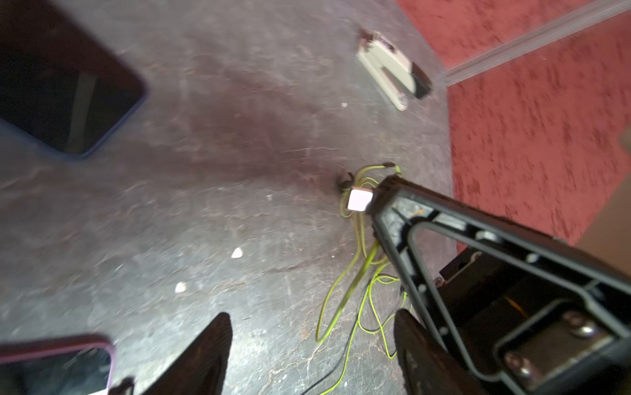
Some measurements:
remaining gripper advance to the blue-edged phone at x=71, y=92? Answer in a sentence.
Looking down the gripper's axis, the fingertips are behind the blue-edged phone at x=71, y=92 by 8.4 centimetres.
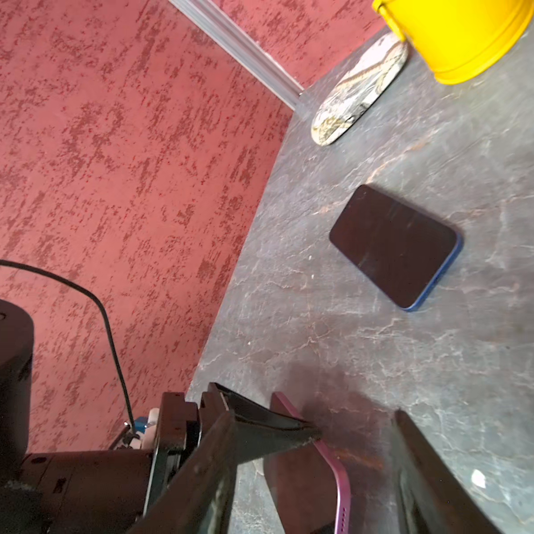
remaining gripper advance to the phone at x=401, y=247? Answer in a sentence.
Looking down the gripper's axis, the fingertips are behind the phone at x=401, y=247 by 17.4 centimetres.
